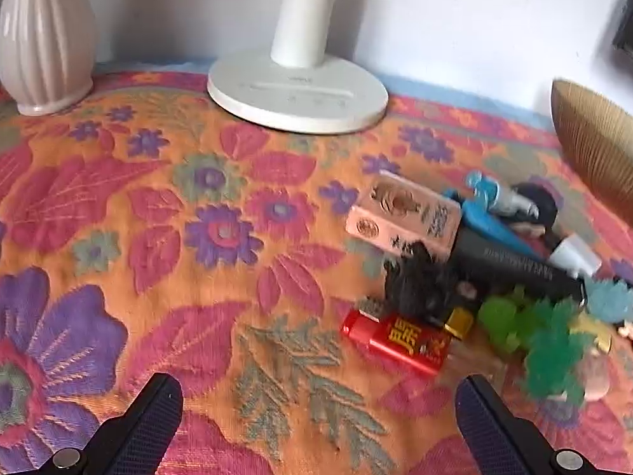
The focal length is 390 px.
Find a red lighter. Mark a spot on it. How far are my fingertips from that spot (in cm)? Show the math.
Where the fingertips would meet: pixel (314, 373), depth ≈ 13.1 cm
Red lighter: pixel (395, 342), depth ≈ 15.5 cm
Forward = object depth − fingertip depth = 15.5 − 13.1 = 2.4 cm
Right of the fingertips ≈ 3.3 cm
Down from the fingertips ≈ -0.6 cm
Distance = √(forward² + right² + down²) = √(2.4² + 3.3² + (-0.6)²) = 4.1 cm
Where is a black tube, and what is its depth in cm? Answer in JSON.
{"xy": [517, 268], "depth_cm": 18.0}
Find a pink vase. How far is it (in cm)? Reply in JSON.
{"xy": [43, 19], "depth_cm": 18.7}
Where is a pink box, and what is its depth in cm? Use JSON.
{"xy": [402, 218], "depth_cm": 19.3}
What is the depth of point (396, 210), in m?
0.197
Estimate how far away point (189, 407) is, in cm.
13.2
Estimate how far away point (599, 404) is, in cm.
16.0
